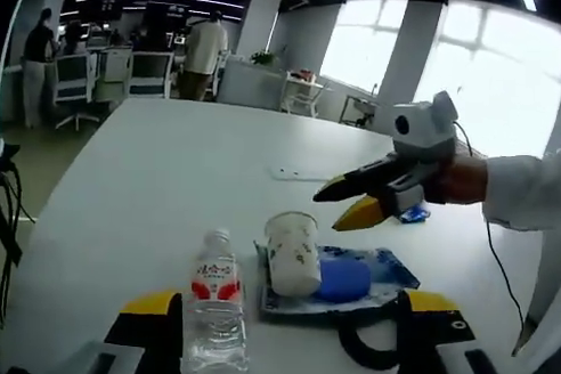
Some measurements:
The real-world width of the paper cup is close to 0.051 metres.
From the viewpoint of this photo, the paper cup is 0.260 metres away.
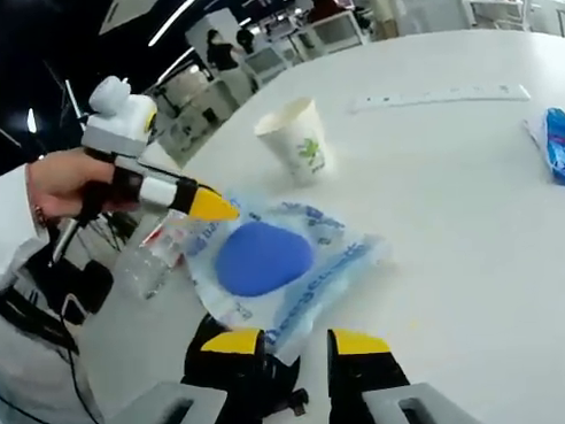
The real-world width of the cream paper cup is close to 0.056 metres.
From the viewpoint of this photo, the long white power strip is 0.310 metres away.
